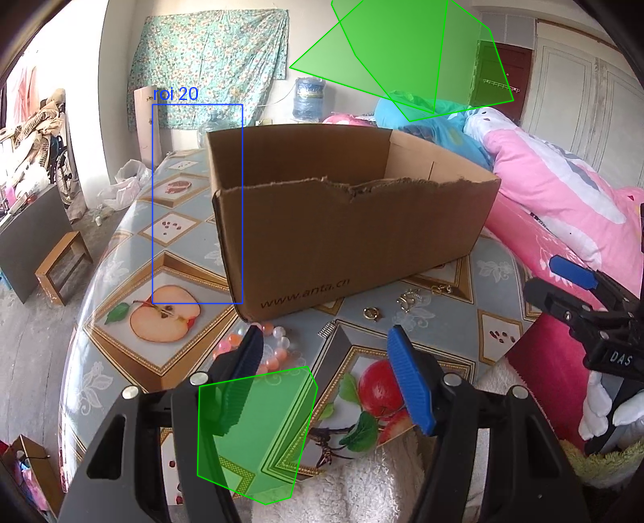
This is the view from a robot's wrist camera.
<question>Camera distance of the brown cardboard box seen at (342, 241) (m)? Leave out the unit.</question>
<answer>0.171</answer>
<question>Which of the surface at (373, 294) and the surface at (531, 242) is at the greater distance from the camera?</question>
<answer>surface at (531, 242)</answer>
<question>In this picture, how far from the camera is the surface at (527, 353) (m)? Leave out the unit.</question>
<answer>0.193</answer>
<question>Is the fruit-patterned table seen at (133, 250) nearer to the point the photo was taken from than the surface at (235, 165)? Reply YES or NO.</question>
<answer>YES</answer>
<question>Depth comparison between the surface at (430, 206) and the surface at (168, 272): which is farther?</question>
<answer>surface at (168, 272)</answer>
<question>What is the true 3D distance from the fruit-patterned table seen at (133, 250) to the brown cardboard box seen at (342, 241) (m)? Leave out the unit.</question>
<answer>0.250</answer>
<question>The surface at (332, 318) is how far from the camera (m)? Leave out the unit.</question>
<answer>0.206</answer>
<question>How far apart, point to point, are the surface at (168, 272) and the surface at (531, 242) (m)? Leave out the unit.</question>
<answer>0.529</answer>
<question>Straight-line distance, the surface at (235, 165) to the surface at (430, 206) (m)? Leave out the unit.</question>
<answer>0.249</answer>
